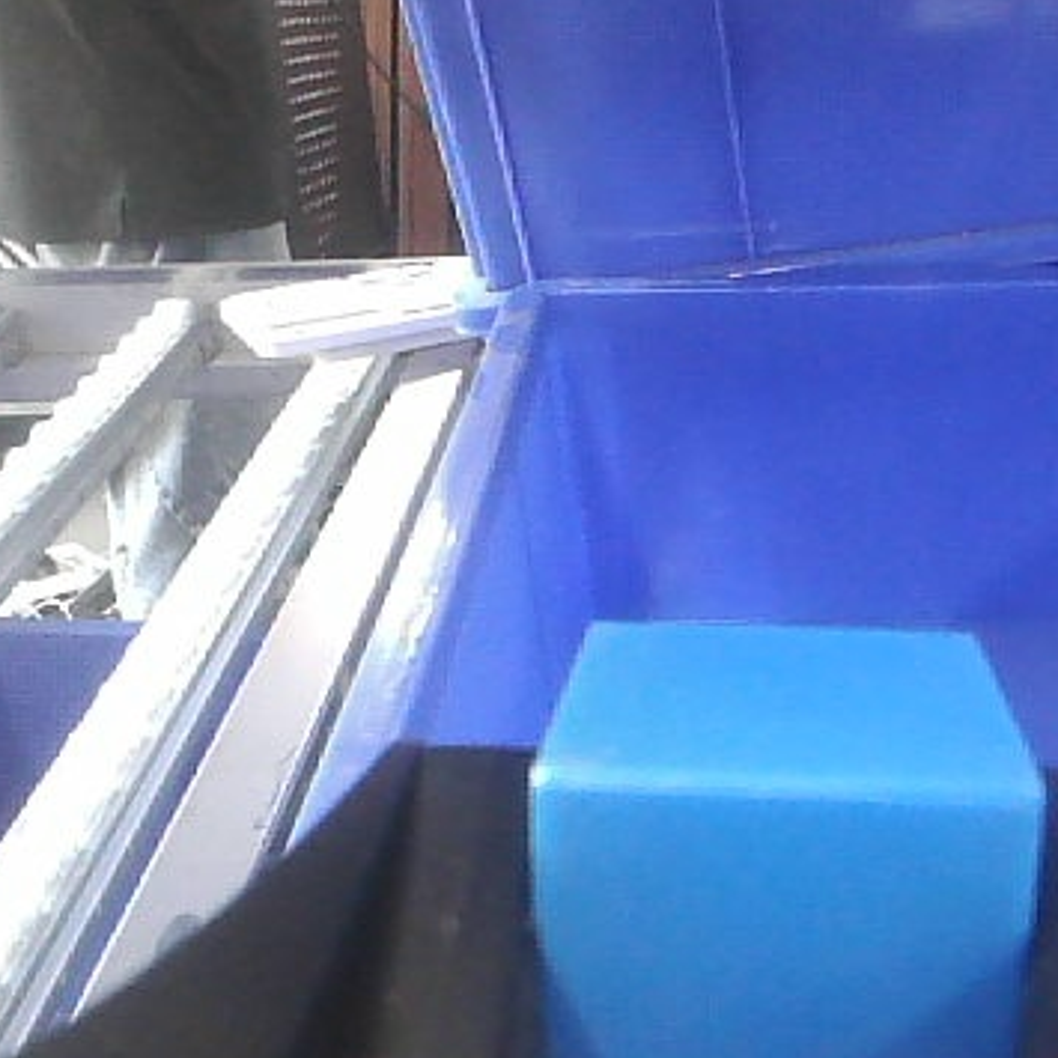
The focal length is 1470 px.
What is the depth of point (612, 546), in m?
0.673
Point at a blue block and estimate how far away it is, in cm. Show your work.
Pixel: (791, 883)
Edge pixels: (542, 927), (1033, 921)
Size in pixels = √((1033 − 542)² + (927 − 921)²) = 491 px
Real size ≈ 3.3 cm
Depth = focal length × real size ÷ size in pixels = 1470 × 3.3 ÷ 491 = 9.9 cm
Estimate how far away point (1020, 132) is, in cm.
62.0
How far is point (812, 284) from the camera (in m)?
0.640
